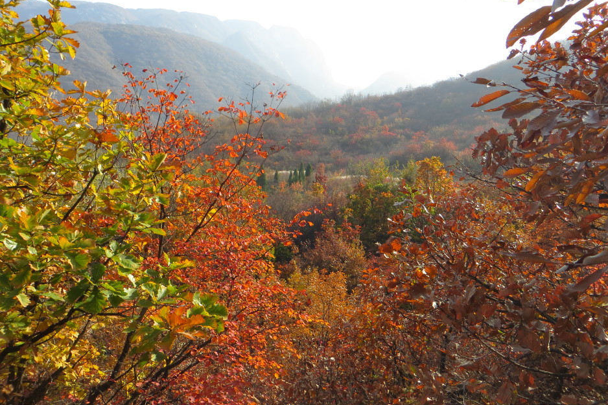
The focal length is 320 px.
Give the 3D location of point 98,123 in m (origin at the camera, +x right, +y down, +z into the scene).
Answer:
(-1.57, -0.60, 2.49)

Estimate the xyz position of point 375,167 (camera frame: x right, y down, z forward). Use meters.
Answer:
(6.08, -2.97, 27.47)

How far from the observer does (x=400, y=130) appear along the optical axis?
59.7m

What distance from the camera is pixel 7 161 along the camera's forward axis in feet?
6.27

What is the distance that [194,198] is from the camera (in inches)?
198

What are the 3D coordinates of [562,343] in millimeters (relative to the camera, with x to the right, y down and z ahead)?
(1026, 558, 1281)

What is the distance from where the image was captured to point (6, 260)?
154cm

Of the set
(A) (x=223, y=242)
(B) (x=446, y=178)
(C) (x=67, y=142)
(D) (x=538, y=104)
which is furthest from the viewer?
(B) (x=446, y=178)

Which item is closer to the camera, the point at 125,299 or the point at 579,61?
the point at 125,299

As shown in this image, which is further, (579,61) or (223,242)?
(223,242)

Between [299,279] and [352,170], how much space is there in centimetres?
2244

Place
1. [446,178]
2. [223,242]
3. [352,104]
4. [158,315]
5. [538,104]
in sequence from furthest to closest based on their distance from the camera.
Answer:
1. [352,104]
2. [446,178]
3. [223,242]
4. [158,315]
5. [538,104]

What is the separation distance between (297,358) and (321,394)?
1.01m

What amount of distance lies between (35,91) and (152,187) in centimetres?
89

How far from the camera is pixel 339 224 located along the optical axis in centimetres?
2111

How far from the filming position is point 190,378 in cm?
428

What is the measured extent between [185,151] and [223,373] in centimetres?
334

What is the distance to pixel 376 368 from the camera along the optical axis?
5.11 meters

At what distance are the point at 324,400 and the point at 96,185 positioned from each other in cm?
471

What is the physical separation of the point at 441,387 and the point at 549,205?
1495 millimetres

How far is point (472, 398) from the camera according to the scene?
3.29m

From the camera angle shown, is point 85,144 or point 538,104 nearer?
point 538,104

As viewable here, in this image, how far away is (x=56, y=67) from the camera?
2.22 metres
